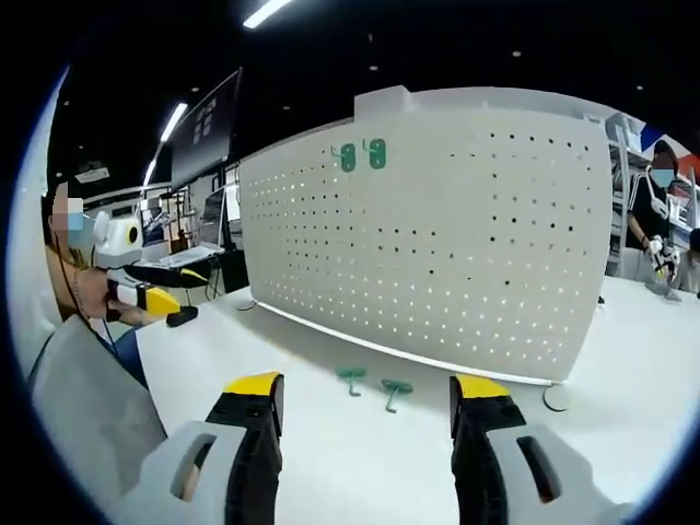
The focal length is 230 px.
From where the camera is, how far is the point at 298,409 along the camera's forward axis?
25.3cm

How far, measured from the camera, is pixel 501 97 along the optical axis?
175.3 centimetres

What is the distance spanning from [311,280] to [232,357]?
21.1 cm

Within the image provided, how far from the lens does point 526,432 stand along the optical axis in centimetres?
4.3

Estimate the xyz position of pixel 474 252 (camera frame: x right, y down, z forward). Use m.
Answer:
(0.138, -0.021, 0.266)

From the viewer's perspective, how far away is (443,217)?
27.6cm

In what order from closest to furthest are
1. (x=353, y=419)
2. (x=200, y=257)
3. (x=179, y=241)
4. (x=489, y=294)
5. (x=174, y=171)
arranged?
(x=353, y=419) < (x=489, y=294) < (x=200, y=257) < (x=174, y=171) < (x=179, y=241)

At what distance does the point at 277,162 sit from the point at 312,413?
442 mm

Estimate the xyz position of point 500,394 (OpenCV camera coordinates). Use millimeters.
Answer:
(55, 51, 72)

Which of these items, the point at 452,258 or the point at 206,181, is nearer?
the point at 452,258

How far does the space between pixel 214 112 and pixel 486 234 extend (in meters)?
0.908

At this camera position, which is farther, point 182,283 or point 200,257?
point 200,257

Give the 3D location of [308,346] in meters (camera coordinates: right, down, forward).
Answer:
(-0.098, 0.141, 0.398)

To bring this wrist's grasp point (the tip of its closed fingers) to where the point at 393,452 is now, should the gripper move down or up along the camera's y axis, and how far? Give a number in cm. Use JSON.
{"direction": "down", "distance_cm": 14.2}

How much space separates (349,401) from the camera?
0.271 meters

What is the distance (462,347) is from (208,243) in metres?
0.998

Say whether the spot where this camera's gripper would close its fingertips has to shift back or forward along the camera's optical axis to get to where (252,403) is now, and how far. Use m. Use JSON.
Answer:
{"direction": "back", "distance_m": 0.059}

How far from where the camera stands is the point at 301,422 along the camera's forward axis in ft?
0.760

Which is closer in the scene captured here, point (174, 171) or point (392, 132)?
point (392, 132)

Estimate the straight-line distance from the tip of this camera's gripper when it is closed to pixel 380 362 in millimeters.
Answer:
246

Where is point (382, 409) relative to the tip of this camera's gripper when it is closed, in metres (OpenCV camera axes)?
(0.013, 0.124, 0.128)

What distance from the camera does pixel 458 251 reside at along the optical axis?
27.6 cm

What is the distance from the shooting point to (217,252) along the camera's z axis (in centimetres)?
73.2

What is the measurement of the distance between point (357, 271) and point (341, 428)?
23.3 centimetres

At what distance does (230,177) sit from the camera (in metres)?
4.892

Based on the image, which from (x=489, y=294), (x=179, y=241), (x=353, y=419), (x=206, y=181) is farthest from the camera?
(x=206, y=181)

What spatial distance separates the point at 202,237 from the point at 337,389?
3.284ft
